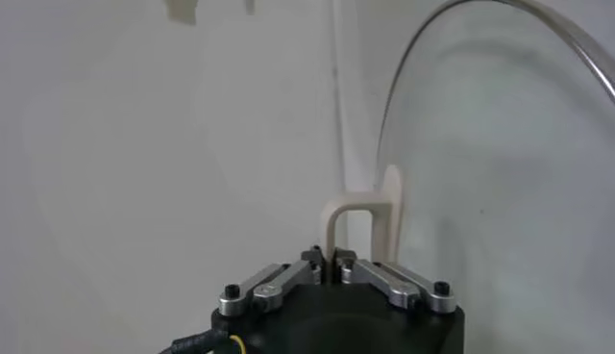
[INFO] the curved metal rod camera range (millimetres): 112
